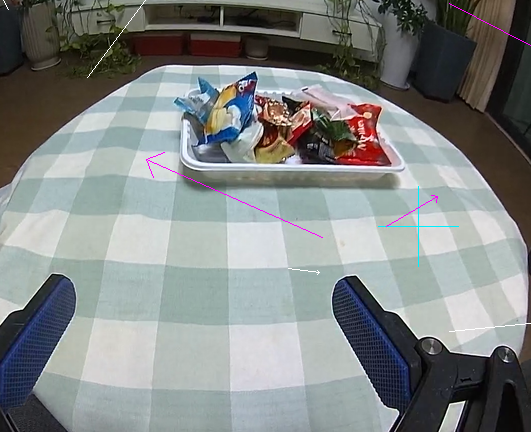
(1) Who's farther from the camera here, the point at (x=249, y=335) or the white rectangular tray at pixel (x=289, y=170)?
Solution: The white rectangular tray at pixel (x=289, y=170).
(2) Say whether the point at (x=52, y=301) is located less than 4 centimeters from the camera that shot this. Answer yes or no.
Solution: No.
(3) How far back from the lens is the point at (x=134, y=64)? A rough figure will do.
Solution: About 170 centimeters.
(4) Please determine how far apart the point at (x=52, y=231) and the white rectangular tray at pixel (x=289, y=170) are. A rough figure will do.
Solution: About 27 centimeters.
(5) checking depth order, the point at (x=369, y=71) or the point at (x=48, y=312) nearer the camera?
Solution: The point at (x=48, y=312).
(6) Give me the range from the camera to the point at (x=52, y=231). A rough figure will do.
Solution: About 27 centimeters.
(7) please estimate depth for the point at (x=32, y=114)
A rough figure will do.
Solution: About 128 centimeters.
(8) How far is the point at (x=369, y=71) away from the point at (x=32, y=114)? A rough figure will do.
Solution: About 221 centimeters.
